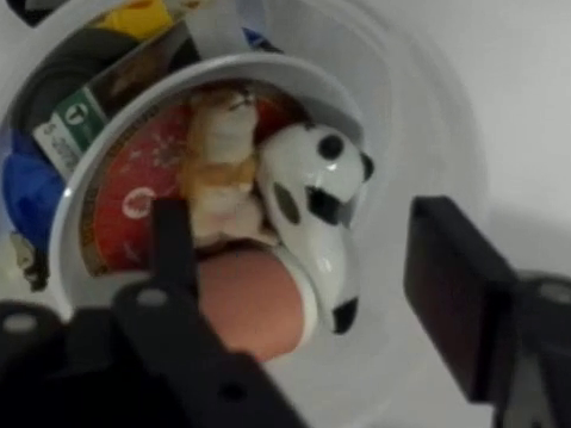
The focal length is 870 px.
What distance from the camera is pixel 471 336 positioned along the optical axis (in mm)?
150

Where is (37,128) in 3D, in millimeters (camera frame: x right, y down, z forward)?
(-54, -19, 186)

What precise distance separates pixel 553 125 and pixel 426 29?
2.17 inches

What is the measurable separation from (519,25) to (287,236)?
11.2 centimetres

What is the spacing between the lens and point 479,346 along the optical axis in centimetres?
14.7

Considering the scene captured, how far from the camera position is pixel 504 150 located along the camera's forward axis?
0.944 feet

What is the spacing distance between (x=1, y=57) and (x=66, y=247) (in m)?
0.067

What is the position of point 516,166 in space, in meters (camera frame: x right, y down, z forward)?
(0.071, -0.016, 0.291)

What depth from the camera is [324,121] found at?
21.3cm

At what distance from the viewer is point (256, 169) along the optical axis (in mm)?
210

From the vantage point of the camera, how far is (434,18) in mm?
266

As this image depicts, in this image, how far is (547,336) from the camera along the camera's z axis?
0.119 metres

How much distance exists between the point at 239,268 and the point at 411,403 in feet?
0.384

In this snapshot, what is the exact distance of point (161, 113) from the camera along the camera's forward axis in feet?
0.640
